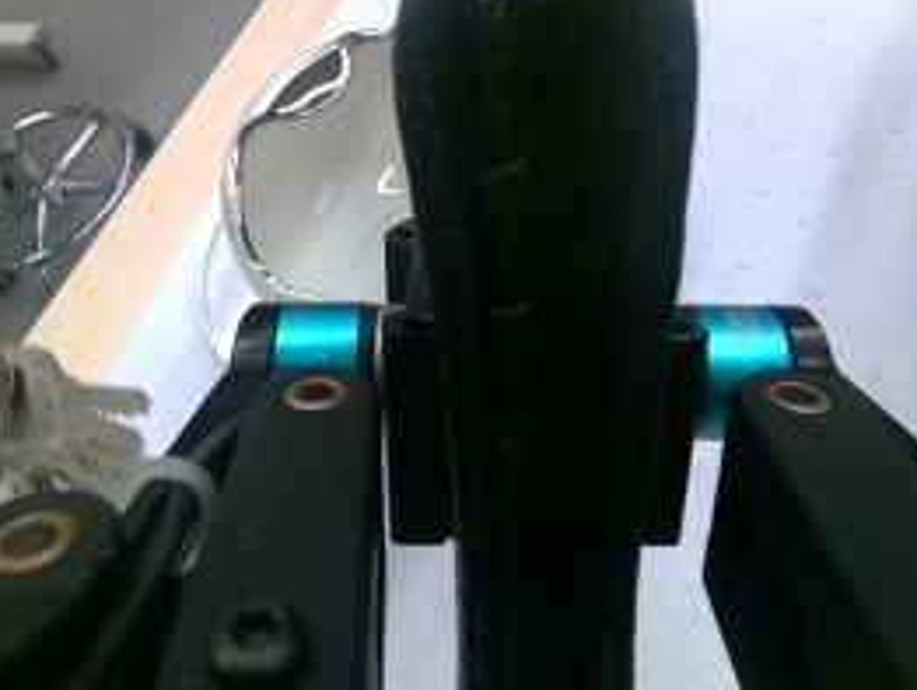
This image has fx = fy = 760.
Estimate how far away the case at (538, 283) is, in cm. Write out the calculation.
Real span ≈ 2.4 cm
Edges: (425, 283), (677, 283)
Apparent span = 677 - 425 = 252 px
Depth = focal length * real span / apparent span = 760 * 2.4 / 252 = 7.2 cm
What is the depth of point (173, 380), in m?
0.367
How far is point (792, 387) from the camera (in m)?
0.079
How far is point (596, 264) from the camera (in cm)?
7.1
